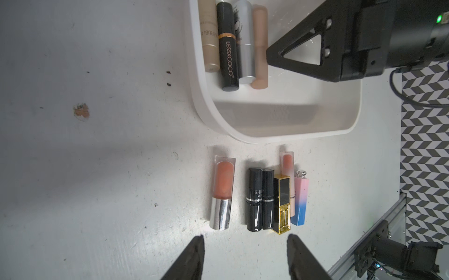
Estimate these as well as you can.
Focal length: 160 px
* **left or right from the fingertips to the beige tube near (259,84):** right
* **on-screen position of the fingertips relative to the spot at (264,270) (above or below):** above
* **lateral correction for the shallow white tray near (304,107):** right
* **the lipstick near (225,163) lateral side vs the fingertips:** left
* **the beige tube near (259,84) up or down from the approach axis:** up
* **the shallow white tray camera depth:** 27.3 centimetres
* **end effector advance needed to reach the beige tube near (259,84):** 15.6 centimetres
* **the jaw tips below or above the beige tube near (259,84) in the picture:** below
